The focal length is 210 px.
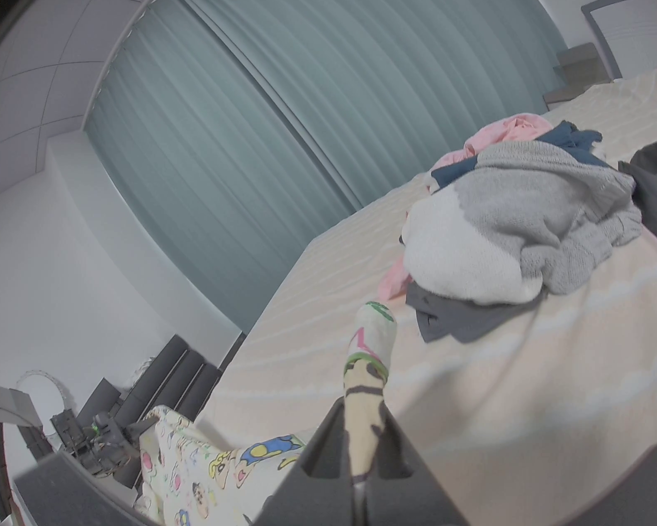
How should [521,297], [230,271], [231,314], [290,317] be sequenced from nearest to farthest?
1. [521,297]
2. [290,317]
3. [230,271]
4. [231,314]

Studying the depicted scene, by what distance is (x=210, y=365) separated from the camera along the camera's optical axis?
5.354 ft

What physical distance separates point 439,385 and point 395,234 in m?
0.386

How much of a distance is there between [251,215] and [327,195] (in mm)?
550

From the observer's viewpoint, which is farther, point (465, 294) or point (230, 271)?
point (230, 271)

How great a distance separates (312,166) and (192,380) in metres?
1.808

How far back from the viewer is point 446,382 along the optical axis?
14.4cm

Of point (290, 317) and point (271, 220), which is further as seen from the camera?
point (271, 220)

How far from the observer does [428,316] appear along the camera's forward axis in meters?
0.208

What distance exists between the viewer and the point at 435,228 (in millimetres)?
180

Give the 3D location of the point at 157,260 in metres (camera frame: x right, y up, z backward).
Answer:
(-1.539, 0.052, -1.676)

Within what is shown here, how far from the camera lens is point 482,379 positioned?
0.124 meters

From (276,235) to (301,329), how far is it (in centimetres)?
117.5

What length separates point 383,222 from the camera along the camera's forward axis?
2.055 feet

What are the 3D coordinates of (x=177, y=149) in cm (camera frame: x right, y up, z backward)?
(-108.8, 82.0, -129.5)

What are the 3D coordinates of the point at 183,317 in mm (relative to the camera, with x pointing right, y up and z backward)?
(-1277, -448, -1674)

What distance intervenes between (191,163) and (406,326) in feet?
5.640

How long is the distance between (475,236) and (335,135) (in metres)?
1.169

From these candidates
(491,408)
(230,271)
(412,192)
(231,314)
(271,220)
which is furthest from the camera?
(231,314)

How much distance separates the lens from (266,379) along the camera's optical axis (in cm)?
34.0

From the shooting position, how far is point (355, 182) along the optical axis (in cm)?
119.3

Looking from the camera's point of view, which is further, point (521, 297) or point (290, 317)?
point (290, 317)

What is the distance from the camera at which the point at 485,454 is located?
8.0 cm
